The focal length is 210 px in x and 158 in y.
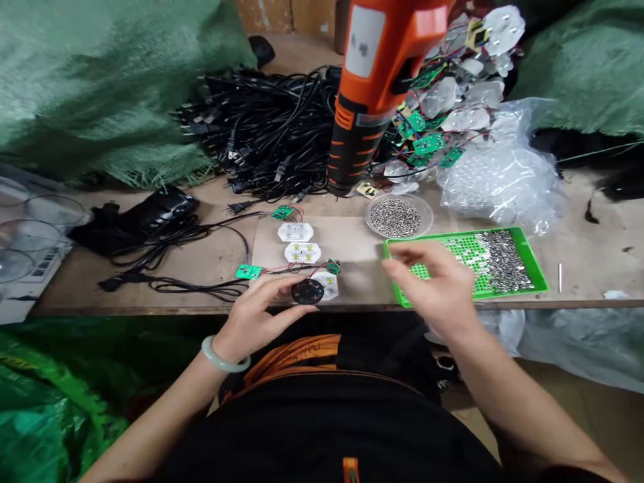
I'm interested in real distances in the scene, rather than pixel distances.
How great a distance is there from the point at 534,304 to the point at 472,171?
1.056 ft

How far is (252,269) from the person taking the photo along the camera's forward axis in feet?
1.23

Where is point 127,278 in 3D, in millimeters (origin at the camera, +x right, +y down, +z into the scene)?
(-334, 84, 376)

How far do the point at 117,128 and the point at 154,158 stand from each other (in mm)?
62

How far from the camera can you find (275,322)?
26.2cm

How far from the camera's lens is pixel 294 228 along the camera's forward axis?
14.52 inches

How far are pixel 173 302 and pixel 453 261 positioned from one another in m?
0.44

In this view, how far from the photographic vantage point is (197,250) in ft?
1.31

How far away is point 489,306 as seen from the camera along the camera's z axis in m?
0.35

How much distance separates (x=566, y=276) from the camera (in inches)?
14.95

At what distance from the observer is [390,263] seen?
21.7cm

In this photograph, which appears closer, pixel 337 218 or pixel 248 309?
pixel 248 309

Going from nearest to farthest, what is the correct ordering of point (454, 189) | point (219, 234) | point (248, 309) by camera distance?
point (248, 309)
point (454, 189)
point (219, 234)

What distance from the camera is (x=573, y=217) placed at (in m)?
0.41

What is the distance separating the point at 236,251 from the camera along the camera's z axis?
0.40 meters

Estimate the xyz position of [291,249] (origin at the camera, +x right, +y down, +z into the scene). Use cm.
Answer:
(-5.1, 1.9, 36.0)

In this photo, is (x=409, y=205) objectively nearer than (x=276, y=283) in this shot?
No

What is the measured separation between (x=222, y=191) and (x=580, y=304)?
72.5 centimetres

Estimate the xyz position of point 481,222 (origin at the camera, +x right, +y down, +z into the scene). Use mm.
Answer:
(314, -50, 407)

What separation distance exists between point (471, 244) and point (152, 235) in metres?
0.56

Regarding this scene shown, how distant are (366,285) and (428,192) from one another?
0.28 meters

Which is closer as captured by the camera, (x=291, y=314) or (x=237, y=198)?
(x=291, y=314)

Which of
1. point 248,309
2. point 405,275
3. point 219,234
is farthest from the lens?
point 219,234
